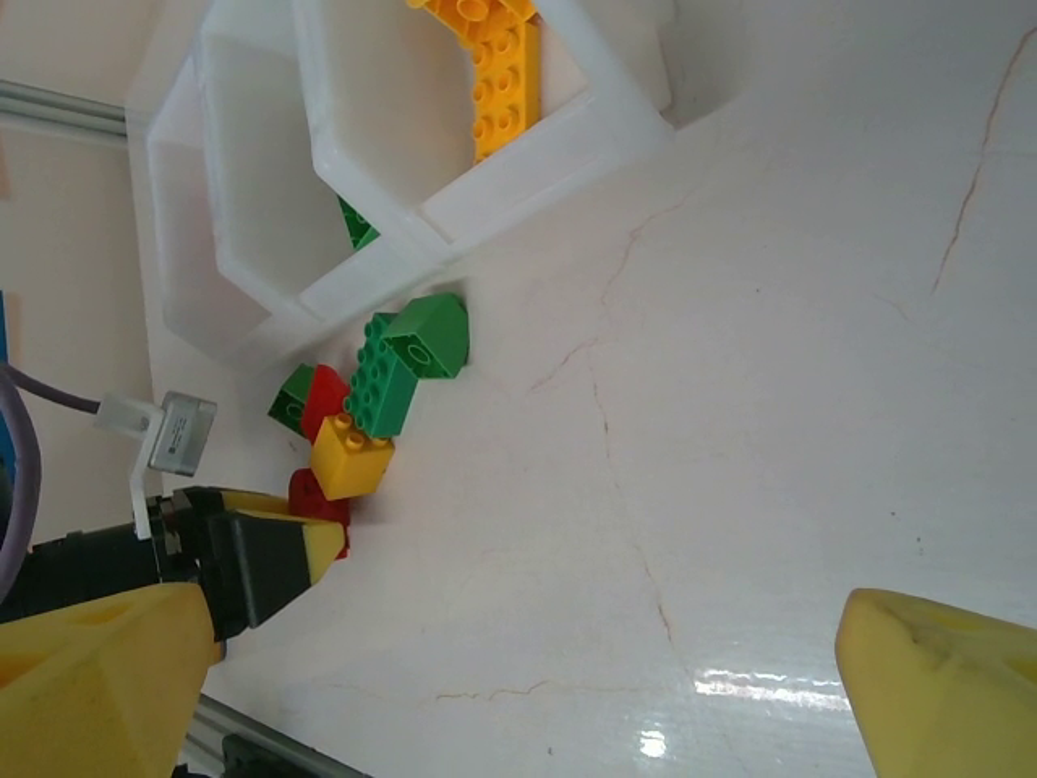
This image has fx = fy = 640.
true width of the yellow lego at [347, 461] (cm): 4
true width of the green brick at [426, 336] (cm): 4
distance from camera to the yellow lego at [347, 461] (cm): 35
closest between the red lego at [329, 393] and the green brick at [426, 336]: green brick
